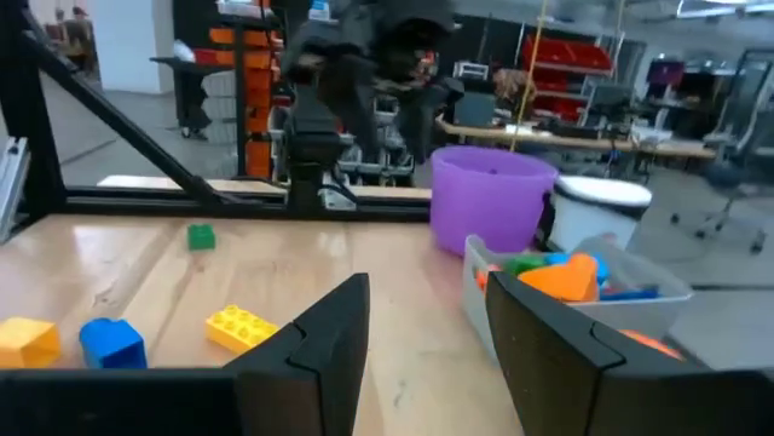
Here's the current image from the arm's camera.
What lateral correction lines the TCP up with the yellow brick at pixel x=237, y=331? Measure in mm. 143 millimeters to the left
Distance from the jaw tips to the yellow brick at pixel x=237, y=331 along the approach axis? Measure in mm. Roughly 190 millimeters
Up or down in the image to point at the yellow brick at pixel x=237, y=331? Down
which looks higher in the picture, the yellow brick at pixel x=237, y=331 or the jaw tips The jaw tips
